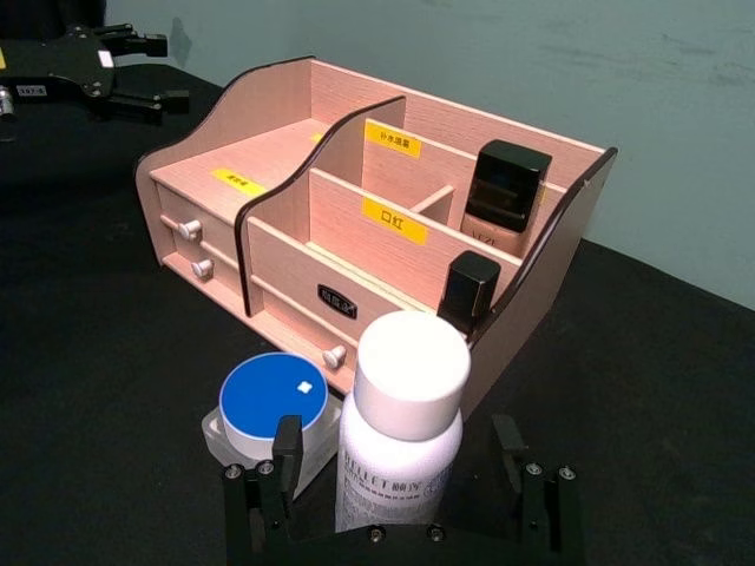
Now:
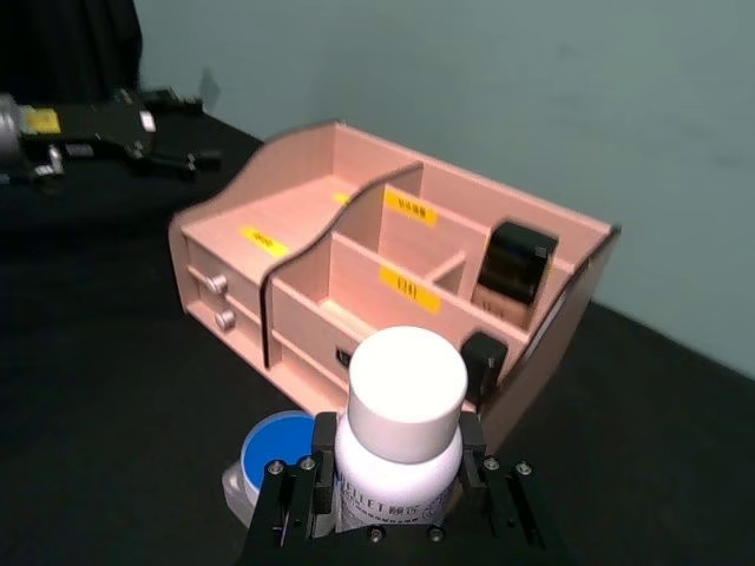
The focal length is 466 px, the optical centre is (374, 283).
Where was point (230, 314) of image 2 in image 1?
[207, 261]
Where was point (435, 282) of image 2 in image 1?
[422, 212]
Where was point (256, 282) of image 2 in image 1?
[231, 222]
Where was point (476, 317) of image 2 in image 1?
[465, 242]
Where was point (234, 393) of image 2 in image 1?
[215, 342]
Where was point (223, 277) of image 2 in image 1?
[197, 222]
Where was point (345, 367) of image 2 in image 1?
[328, 305]
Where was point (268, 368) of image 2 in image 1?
[250, 316]
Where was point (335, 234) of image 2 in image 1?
[314, 168]
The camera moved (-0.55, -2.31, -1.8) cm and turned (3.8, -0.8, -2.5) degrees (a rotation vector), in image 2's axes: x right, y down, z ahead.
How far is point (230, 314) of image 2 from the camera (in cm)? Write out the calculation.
Match in image 1: (207, 261)
Lens distortion: small
Corrected for the turn = (207, 261) rotated by (-3.8, 0.8, 2.5) degrees = (215, 285)
Shift in y = 285 - 314 = -29 px
Pixels from centre = 285 - 283 = 2 px
Depth = (focal length * move down - pixels from centre * move ahead) / shift = (466 * (-2.31) - 2 * (-1.8)) / (-29) = (-1076.46 - (-3.6)) / (-29) = -1072.86 / (-29) = 37.0 cm
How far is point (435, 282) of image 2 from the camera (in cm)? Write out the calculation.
Match in image 1: (422, 212)
Lens distortion: small
Corrected for the turn = (422, 212) rotated by (-3.8, 0.8, 2.5) degrees = (431, 246)
Shift in y = 246 - 282 = -36 px
Pixels from centre = 246 - 283 = -37 px
Depth = (focal length * move down - pixels from centre * move ahead) / shift = (466 * (-2.31) - (-37) * (-1.8)) / (-36) = (-1076.46 - 66.6) / (-36) = -1143.06 / (-36) = 31.8 cm
